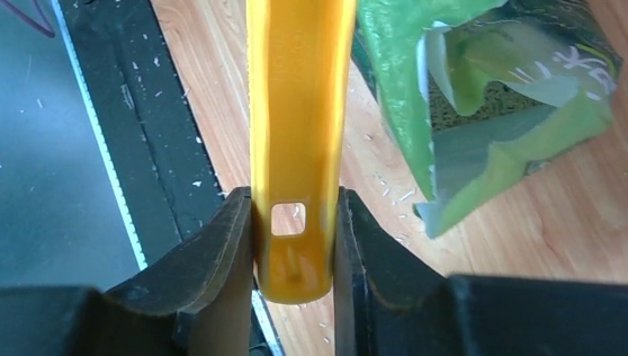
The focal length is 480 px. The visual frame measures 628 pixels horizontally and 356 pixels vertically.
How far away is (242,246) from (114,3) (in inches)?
19.75

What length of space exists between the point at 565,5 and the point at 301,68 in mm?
219

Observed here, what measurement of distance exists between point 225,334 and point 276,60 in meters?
0.06

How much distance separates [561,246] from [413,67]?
251 millimetres

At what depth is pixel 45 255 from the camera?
580 mm

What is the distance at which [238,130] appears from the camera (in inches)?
18.37

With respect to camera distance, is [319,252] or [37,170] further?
[37,170]

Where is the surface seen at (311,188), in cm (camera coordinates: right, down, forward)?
(-0.1, 0.2, 11.7)

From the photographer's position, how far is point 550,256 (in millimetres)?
367

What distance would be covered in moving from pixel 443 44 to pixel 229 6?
337 millimetres

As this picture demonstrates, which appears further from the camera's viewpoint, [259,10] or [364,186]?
[364,186]

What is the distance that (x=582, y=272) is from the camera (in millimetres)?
359

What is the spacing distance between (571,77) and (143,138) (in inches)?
16.91

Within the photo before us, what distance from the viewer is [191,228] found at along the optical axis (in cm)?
49.3

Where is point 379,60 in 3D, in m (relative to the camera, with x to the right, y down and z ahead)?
(0.026, -0.046, 0.189)

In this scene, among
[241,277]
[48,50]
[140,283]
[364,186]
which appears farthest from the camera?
[48,50]

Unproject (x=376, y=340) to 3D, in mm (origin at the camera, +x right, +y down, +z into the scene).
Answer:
(8, 20, 61)

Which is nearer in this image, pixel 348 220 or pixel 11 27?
pixel 348 220

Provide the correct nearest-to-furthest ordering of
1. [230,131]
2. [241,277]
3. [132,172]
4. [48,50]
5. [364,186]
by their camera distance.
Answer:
[241,277]
[364,186]
[230,131]
[132,172]
[48,50]

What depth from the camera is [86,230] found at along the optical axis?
55.1cm

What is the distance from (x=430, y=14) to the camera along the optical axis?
0.573 ft

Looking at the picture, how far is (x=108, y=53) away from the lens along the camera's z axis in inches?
20.55

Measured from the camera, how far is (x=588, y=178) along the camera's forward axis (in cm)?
35.3
